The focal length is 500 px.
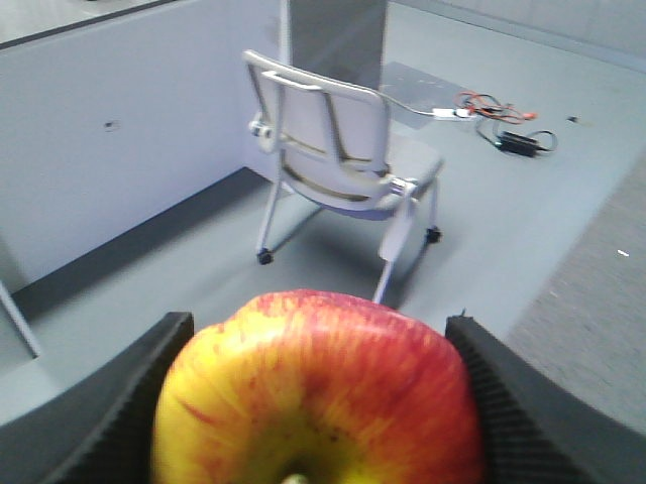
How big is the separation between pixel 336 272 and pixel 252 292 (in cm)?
31.2

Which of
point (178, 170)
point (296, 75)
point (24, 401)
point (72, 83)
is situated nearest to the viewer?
point (296, 75)

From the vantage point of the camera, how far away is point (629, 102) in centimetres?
279.3

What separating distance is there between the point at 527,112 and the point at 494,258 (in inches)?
46.67

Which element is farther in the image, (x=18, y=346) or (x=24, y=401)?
(x=18, y=346)

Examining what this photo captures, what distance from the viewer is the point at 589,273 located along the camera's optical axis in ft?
2.399

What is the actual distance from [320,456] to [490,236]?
6.498 feet

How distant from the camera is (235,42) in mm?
1926

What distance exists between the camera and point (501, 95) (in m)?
2.827

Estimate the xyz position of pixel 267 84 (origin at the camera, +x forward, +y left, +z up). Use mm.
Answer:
(1277, 136, 364)

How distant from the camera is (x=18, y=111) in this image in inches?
58.80

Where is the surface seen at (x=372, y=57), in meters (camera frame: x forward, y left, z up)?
(2.152, -0.224, 0.726)

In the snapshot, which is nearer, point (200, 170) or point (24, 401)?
point (24, 401)

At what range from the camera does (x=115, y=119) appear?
173.8 centimetres

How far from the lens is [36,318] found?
1671mm

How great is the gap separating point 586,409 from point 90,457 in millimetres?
76

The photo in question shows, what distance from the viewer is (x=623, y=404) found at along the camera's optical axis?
22.57 inches

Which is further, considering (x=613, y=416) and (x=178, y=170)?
(x=178, y=170)

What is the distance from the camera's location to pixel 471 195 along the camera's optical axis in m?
2.150

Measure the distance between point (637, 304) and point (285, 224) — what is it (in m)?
1.461

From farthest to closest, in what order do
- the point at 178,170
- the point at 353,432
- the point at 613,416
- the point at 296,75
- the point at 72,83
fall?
1. the point at 178,170
2. the point at 72,83
3. the point at 296,75
4. the point at 613,416
5. the point at 353,432

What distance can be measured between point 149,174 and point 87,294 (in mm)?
507

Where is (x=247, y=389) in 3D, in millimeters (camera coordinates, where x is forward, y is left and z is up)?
(91, 13, -30)
